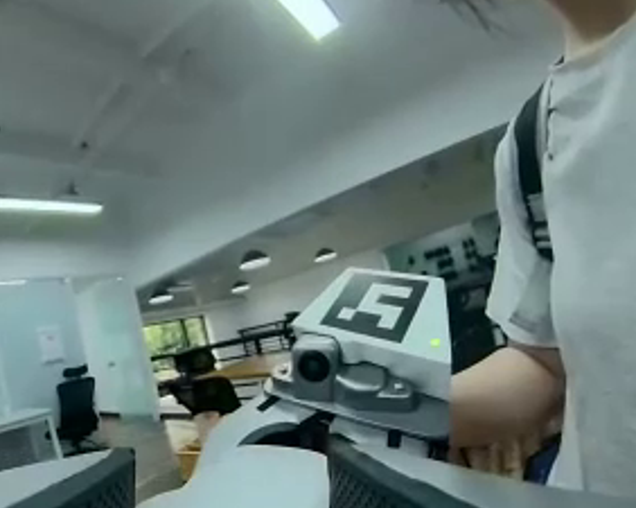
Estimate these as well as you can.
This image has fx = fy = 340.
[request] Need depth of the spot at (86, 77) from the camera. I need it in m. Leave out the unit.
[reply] 2.56
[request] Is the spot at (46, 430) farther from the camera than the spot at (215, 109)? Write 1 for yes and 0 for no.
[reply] 0
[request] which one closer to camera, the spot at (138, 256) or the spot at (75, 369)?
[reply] spot at (75, 369)
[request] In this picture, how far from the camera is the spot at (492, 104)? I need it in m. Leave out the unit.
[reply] 3.00
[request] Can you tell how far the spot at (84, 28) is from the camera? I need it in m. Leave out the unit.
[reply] 2.08
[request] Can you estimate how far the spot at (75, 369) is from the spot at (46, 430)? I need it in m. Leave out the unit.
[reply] 0.82
